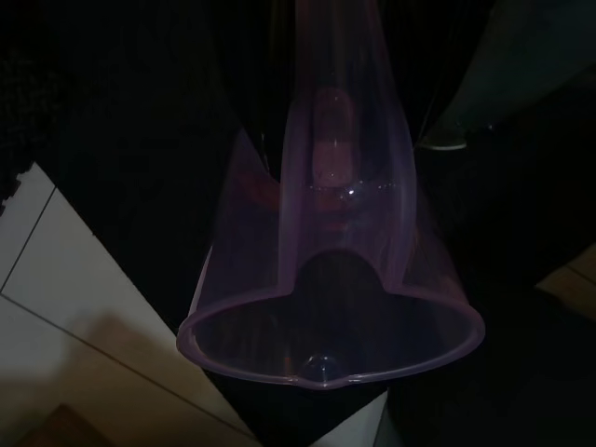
estimated depth of pixel x=403, y=145	7.6 centimeters
which nearer pixel x=478, y=338 vs pixel x=205, y=415	pixel x=478, y=338
how much farther pixel x=1, y=196 is than pixel x=399, y=170	57.1 centimeters
pixel x=478, y=338 distance from pixel x=213, y=415	69.7 centimeters
distance between pixel x=403, y=145 and pixel x=121, y=323	72.5 centimeters
